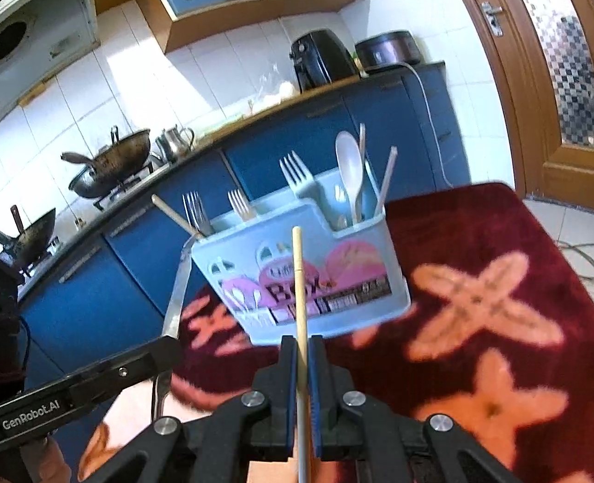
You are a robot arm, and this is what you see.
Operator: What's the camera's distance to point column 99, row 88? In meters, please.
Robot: About 0.868 meters.
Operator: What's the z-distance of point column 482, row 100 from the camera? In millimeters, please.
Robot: About 1089 millimeters.
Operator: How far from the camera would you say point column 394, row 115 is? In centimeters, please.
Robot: About 102.8 centimeters.
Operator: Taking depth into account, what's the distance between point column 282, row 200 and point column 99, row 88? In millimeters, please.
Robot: About 1201 millimeters.
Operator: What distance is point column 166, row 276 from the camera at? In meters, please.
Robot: About 0.701 meters.
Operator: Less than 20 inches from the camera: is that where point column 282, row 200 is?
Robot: Yes.
